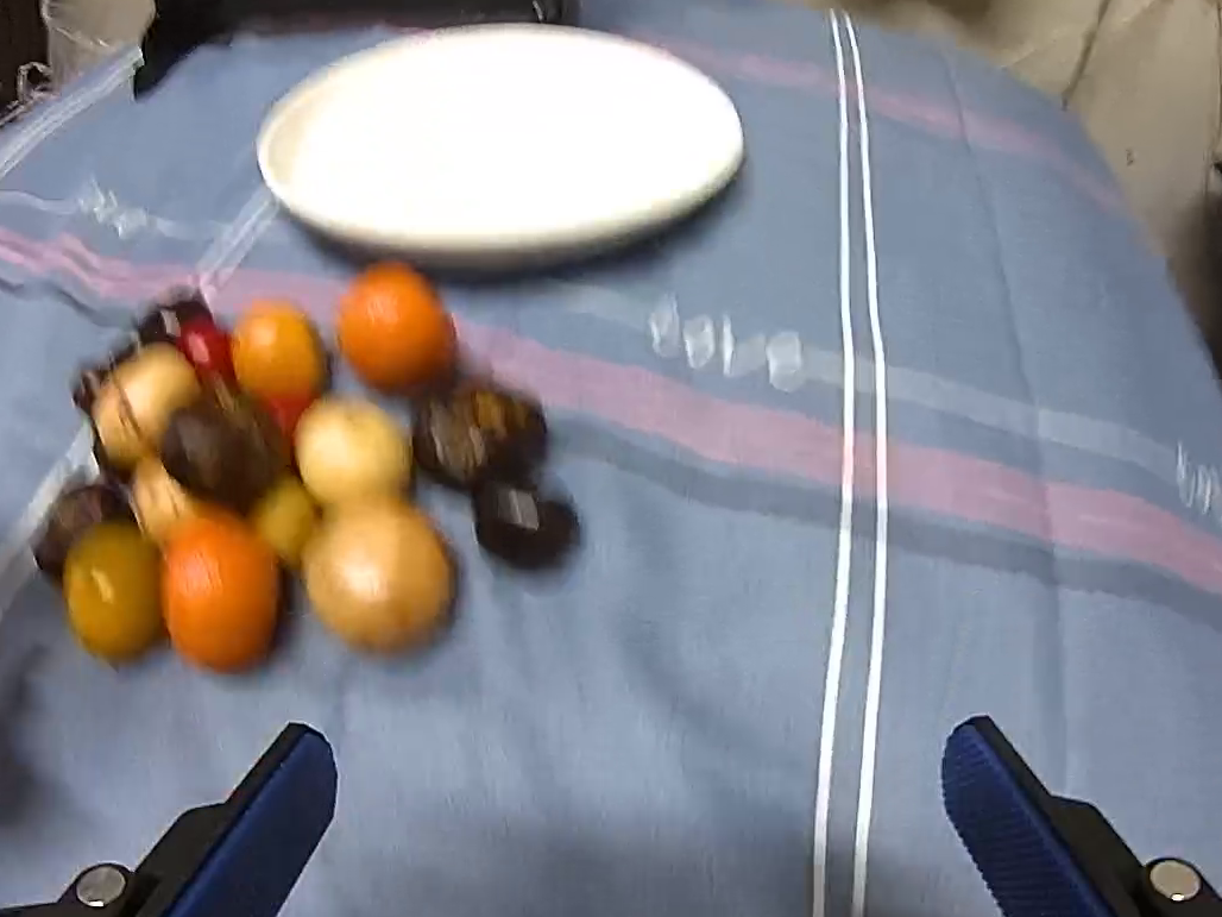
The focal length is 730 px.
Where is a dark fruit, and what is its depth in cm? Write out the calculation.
Pixel: (529, 528)
Endpoints: (474, 511), (575, 545)
Apparent size = sqrt((575 - 474)^2 + (545 - 511)^2) = 107 px
Real size ≈ 3.2 cm
Distance = focal length * real size / apparent size = 730 * 3.2 / 107 = 21.8 cm
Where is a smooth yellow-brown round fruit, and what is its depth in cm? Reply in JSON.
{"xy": [113, 571], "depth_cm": 17.8}
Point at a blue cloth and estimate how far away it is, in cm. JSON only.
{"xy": [641, 855], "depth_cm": 17.9}
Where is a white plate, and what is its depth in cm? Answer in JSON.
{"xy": [476, 146], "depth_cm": 35.6}
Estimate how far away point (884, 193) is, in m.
0.360
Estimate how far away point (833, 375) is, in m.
0.283
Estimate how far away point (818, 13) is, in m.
0.518
